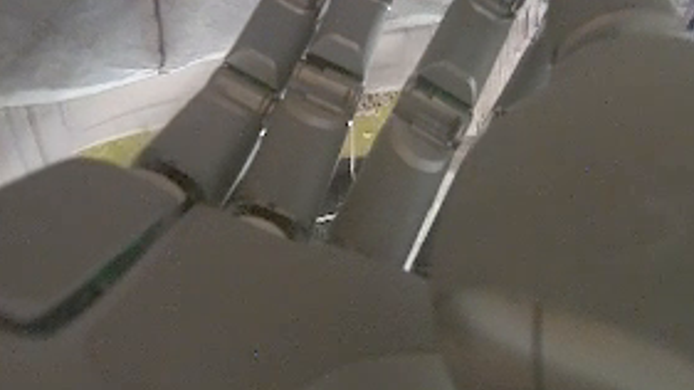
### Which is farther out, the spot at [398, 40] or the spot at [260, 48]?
the spot at [398, 40]

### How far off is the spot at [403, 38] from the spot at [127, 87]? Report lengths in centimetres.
28.6 centimetres

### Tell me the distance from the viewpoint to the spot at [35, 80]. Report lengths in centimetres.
45.3 centimetres

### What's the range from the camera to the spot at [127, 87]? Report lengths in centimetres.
50.0 centimetres

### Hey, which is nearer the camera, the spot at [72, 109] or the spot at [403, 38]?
the spot at [72, 109]

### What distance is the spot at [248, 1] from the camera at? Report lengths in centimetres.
49.3 centimetres

